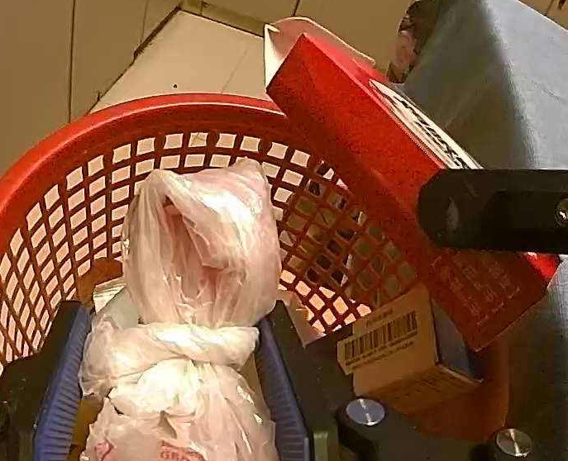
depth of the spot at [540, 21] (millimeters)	506
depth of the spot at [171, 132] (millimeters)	220
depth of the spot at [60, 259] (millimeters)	216
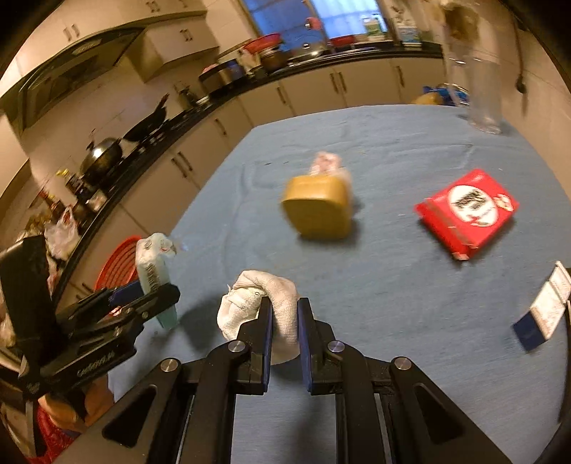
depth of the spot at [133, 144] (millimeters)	1122
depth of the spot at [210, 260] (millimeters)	276
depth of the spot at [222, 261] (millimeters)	266
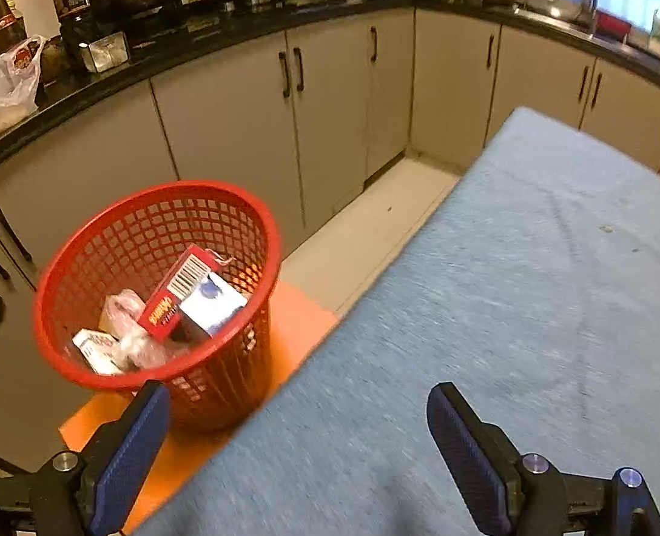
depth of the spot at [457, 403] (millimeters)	98
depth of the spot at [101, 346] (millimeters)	259
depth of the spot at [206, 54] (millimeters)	655
